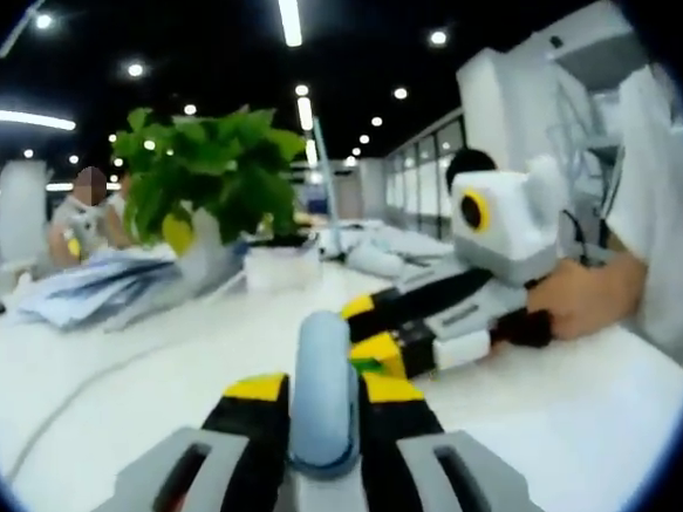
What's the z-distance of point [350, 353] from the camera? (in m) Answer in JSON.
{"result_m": 0.13}
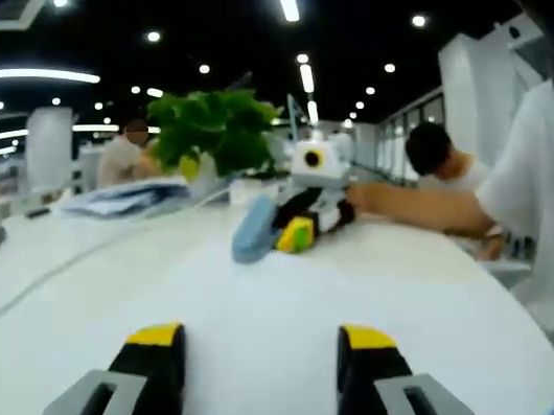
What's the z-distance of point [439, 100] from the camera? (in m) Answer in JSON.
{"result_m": 2.92}
